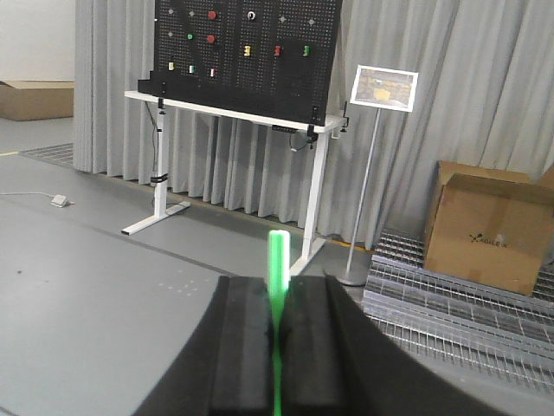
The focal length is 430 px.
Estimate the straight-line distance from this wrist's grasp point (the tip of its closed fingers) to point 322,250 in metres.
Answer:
2.610

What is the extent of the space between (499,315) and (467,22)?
1525mm

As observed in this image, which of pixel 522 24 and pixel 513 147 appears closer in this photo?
pixel 522 24

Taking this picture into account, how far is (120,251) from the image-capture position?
7.794ft

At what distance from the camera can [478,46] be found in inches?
92.45

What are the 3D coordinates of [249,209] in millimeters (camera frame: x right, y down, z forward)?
(-192, 109, 3043)

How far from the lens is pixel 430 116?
2530 mm

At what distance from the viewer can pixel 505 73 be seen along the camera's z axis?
234.3 cm

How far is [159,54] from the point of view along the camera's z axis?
2272 millimetres

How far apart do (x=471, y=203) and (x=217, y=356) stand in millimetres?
2105

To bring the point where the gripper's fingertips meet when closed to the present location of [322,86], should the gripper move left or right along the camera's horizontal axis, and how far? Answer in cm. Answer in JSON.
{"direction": "right", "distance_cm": 21.0}

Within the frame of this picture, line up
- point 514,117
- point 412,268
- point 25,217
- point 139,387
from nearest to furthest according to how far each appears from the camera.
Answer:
point 139,387, point 412,268, point 514,117, point 25,217

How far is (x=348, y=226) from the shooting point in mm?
2836

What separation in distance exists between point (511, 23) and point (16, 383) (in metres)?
2.730

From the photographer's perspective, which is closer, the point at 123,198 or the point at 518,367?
the point at 518,367

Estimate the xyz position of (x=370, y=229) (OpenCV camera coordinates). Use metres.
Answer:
(0.604, 0.226, 2.749)

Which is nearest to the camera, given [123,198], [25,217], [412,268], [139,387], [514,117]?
[139,387]

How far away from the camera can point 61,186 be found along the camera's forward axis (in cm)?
321.3

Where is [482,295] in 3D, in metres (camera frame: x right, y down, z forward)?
(0.975, 0.479, 2.044)

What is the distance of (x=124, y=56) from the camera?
320.8 cm

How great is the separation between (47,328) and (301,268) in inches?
49.09

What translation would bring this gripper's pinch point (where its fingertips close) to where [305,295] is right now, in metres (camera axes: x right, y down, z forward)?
(0.007, -0.005, -0.015)

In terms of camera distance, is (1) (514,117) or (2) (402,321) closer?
(2) (402,321)

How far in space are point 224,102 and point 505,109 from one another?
1548 millimetres

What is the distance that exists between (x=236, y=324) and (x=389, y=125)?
2.592 m

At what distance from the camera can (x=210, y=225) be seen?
2837mm

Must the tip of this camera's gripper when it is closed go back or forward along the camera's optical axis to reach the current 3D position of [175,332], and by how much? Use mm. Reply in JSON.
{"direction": "forward", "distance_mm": 1653}
